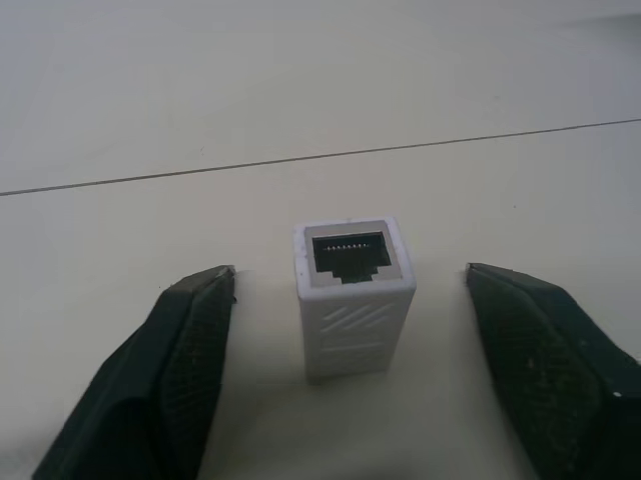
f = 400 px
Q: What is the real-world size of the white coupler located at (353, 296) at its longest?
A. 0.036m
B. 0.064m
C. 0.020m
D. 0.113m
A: A
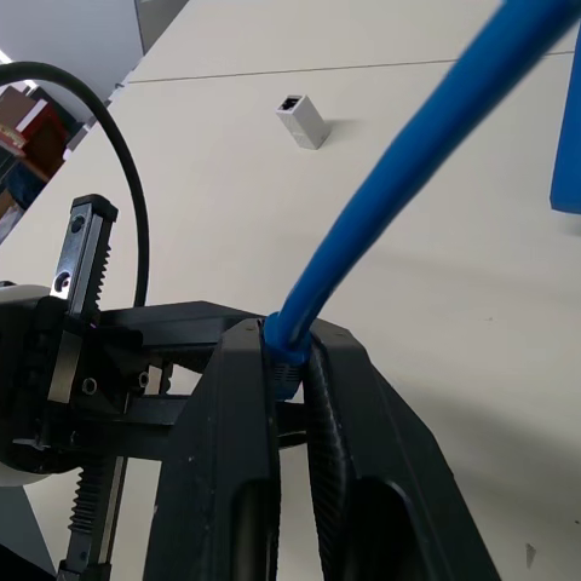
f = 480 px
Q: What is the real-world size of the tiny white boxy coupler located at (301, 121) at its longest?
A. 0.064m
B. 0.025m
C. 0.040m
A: C
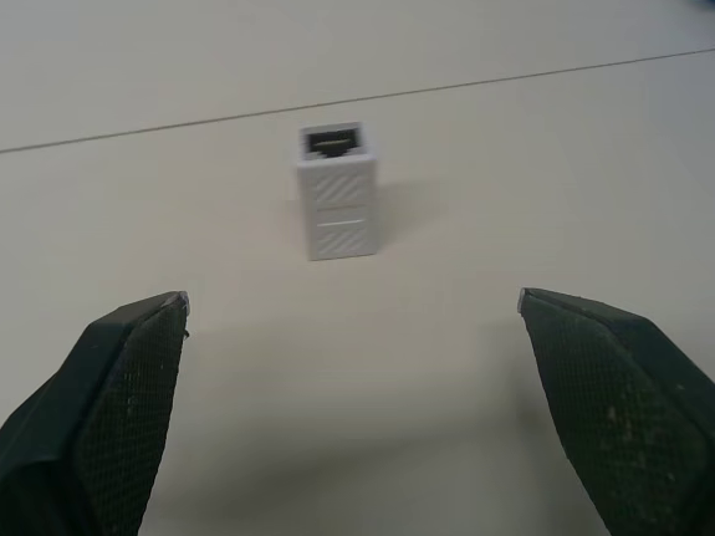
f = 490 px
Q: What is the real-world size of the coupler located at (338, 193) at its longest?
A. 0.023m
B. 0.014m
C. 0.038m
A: C
